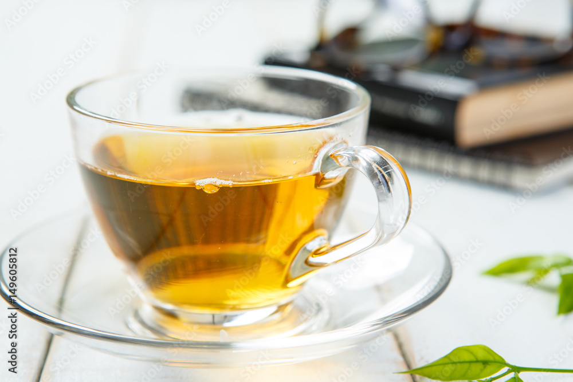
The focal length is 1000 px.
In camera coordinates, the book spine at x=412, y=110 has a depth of 522 mm.
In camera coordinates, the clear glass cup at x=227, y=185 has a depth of 303 mm.
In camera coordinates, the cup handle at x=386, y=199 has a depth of 299 mm.
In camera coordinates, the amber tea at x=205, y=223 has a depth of 306 mm.
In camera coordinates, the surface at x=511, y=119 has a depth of 518 mm.
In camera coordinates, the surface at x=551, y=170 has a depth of 475 mm.
